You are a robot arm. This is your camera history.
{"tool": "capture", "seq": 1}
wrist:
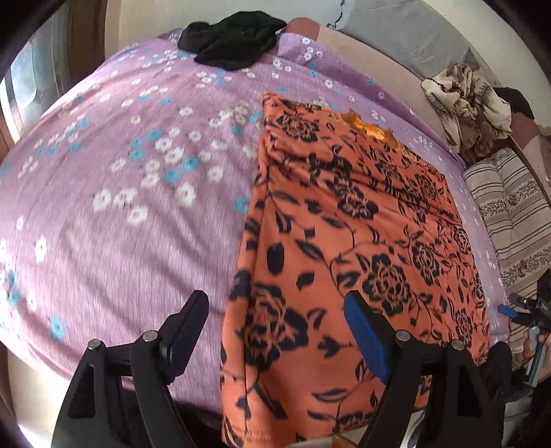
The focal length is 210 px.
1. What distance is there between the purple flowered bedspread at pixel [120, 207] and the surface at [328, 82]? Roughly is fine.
About 23 in.
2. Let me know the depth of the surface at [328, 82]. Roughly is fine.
About 18 in.
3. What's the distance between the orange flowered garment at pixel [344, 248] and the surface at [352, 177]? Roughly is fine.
About 5 in.
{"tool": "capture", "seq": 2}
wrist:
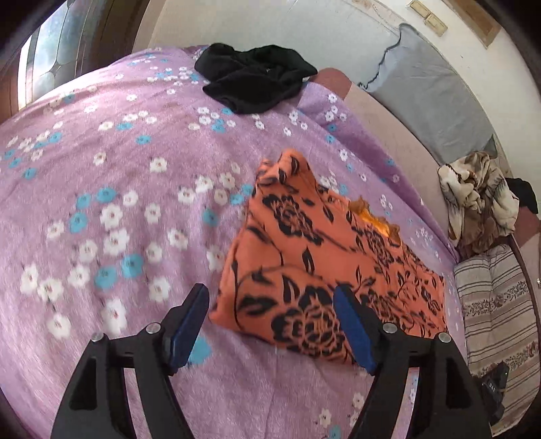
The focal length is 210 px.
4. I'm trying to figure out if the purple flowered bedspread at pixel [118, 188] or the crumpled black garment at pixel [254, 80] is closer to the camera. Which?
The purple flowered bedspread.
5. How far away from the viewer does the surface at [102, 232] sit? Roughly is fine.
About 6 in.
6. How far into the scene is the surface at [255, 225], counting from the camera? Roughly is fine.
About 8 in.
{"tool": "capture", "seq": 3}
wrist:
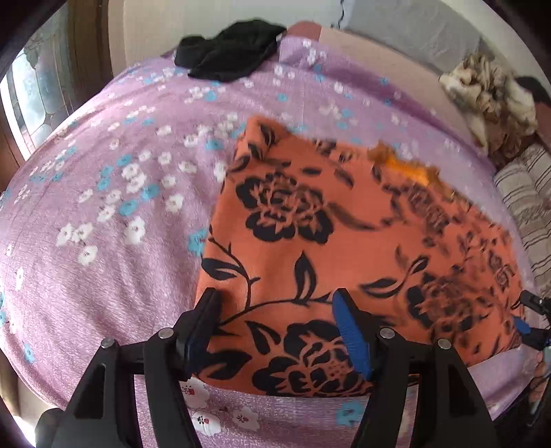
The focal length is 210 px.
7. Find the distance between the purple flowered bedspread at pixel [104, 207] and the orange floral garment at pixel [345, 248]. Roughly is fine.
About 9 in.
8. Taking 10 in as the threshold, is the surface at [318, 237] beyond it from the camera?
No.
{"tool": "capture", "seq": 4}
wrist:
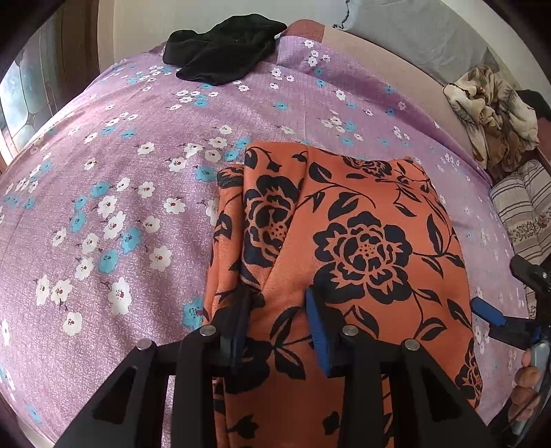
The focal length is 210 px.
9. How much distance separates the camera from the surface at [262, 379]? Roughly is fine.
About 3 in.
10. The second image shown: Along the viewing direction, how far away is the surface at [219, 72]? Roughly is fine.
About 14 in.
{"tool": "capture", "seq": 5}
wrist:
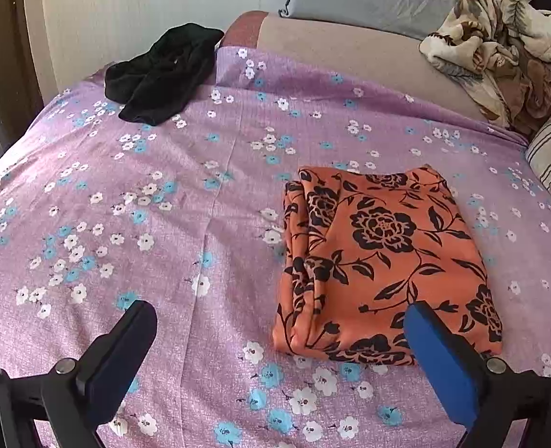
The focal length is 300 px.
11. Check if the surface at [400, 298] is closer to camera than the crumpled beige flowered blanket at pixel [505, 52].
Yes.
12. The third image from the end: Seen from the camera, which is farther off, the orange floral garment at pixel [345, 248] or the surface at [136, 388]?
The orange floral garment at pixel [345, 248].
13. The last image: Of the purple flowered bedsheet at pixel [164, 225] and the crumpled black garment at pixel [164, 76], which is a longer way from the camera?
The crumpled black garment.
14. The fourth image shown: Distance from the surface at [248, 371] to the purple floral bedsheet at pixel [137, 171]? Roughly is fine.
About 8 in.
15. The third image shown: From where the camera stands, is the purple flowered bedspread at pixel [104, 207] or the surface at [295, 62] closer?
The purple flowered bedspread at pixel [104, 207].
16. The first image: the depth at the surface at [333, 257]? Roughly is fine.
About 8 in.
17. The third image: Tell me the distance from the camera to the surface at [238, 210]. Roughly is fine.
About 6 in.
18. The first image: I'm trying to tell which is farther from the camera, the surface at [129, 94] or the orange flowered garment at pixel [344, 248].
The surface at [129, 94].
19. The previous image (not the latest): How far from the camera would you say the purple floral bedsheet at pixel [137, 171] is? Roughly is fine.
About 7 in.
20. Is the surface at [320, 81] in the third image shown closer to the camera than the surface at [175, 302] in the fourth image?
No.
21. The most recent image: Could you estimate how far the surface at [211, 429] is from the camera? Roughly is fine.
About 8 in.
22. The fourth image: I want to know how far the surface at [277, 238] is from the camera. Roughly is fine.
About 5 in.
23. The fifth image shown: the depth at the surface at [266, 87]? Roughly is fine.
About 24 in.
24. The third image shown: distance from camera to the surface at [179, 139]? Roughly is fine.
About 9 in.
